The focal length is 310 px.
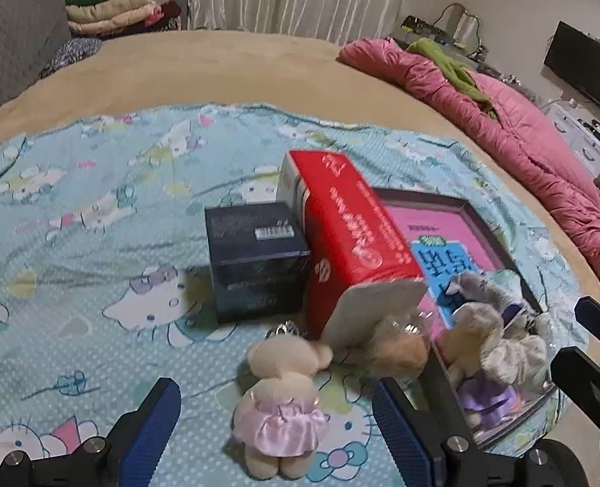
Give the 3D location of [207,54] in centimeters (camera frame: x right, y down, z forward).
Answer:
(-28.7, -65.4, 85.9)

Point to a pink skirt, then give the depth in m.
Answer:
(282, 411), 0.165 m

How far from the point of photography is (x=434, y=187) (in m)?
0.494

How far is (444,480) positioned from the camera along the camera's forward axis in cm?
5.4

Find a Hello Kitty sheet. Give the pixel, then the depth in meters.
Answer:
[47, 261], 0.233 meters

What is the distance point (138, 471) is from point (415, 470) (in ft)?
0.259

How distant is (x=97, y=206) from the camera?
0.300 m

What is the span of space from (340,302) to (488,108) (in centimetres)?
109.6

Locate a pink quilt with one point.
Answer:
(522, 141)

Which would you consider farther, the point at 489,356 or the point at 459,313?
the point at 459,313

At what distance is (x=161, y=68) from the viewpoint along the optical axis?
0.690 metres

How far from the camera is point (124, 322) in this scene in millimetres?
216

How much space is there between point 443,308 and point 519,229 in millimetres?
318

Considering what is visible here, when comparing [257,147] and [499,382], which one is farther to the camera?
[257,147]

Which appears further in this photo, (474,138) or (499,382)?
(474,138)

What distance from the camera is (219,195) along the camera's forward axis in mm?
360

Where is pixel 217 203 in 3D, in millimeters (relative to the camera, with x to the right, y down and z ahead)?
(-95, -49, 349)

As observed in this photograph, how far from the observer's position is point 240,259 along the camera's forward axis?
0.213 metres

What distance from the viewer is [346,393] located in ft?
0.730

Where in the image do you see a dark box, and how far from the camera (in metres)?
[254, 261], 0.216 metres

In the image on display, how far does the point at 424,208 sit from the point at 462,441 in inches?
15.28
